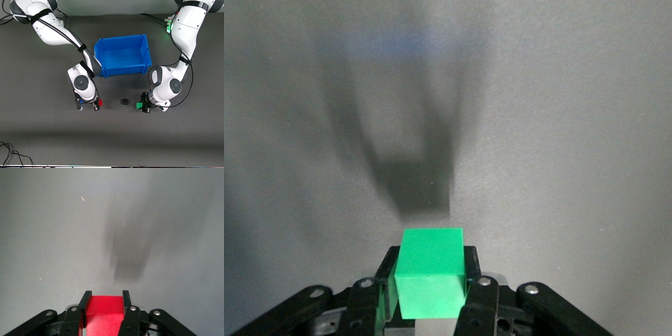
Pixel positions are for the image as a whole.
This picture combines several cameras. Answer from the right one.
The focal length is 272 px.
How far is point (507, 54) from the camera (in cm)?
14.7
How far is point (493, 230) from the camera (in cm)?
20.9
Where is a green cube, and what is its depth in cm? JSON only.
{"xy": [430, 272], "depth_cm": 12.8}
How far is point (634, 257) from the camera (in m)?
0.233
